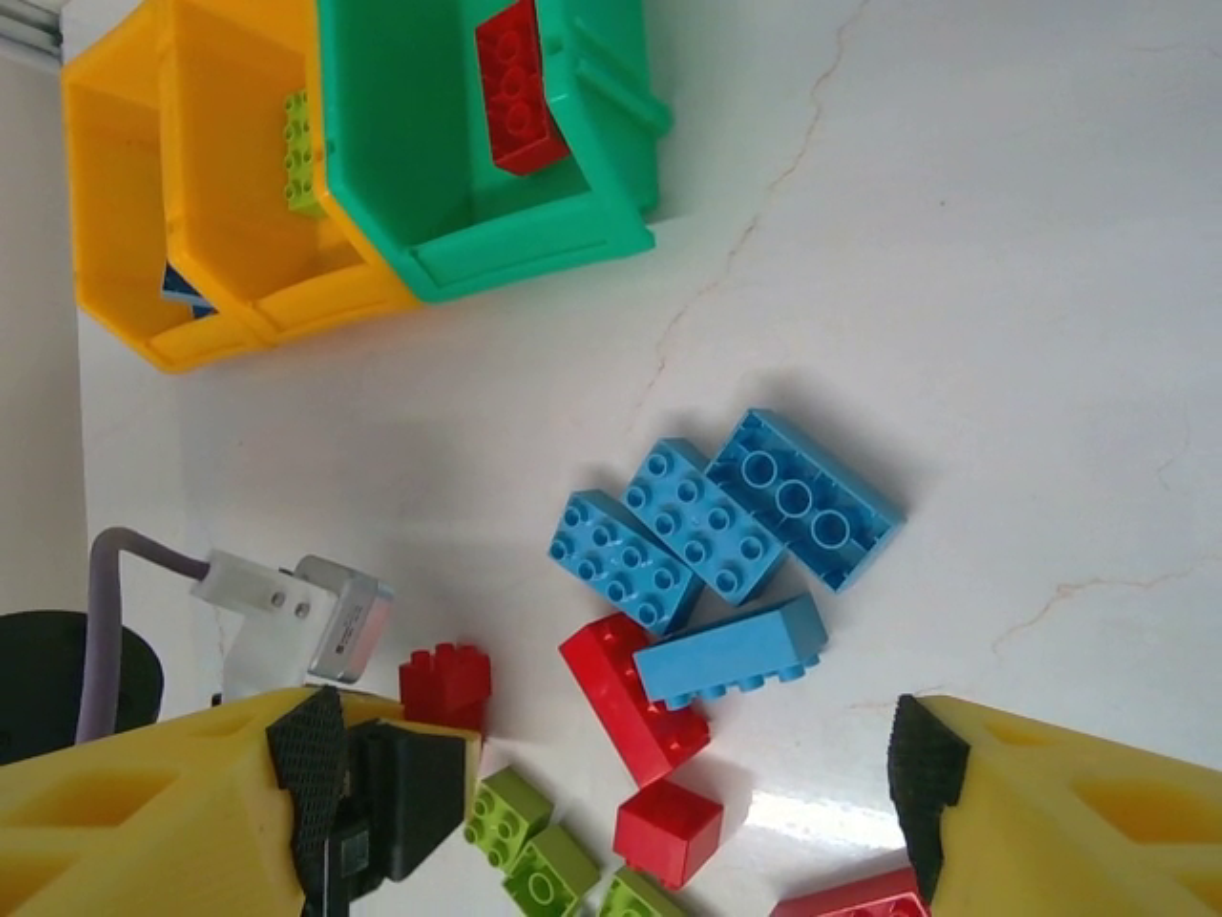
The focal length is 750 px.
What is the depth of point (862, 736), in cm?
26.8
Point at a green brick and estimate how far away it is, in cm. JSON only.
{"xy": [510, 810], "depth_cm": 33.8}
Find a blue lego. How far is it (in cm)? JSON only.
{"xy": [732, 553], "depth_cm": 27.4}
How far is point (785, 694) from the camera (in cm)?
28.4
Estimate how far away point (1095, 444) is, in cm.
22.6
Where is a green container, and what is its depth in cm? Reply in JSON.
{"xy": [426, 218], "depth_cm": 33.5}
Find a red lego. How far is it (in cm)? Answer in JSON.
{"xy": [655, 736], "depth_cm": 28.1}
